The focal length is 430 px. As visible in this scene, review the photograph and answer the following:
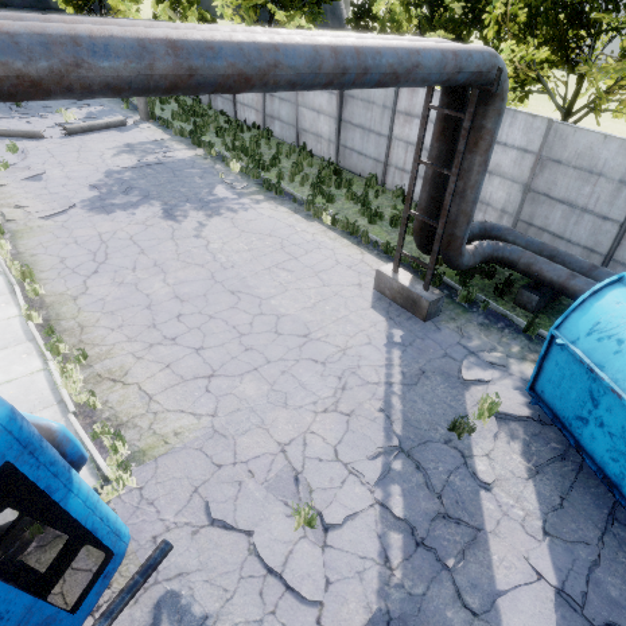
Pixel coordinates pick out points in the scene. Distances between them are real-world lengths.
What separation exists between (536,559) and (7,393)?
342 inches

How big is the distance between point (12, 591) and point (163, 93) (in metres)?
4.69

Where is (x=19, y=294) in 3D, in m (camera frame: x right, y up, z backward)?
(-6.30, 0.38, -9.76)

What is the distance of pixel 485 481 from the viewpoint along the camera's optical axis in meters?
6.43

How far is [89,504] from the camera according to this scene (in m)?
4.20

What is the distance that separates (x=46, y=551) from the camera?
5481 mm

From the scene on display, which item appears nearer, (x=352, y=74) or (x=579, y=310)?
(x=352, y=74)

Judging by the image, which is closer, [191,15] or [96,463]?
[96,463]

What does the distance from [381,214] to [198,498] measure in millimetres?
11064

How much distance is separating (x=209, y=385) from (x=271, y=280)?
153 inches

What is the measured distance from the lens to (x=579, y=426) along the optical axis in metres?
6.29

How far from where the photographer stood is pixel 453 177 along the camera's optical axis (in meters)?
8.46

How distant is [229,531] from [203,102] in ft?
88.4

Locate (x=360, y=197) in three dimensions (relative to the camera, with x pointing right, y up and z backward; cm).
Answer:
(175, 416, -1576)

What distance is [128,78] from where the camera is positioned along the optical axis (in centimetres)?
428

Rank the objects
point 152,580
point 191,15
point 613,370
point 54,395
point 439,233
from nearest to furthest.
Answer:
point 152,580 → point 613,370 → point 54,395 → point 439,233 → point 191,15

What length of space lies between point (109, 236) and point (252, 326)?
19.1ft

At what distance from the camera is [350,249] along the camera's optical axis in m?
12.8

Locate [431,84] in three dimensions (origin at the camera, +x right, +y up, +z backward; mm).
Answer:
(1859, 3539, -6781)

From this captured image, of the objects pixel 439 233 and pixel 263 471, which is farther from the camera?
pixel 439 233

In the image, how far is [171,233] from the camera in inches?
508

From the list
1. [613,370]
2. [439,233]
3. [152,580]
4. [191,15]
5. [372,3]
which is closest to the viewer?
[152,580]

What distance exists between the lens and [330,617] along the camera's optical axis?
4.93 metres
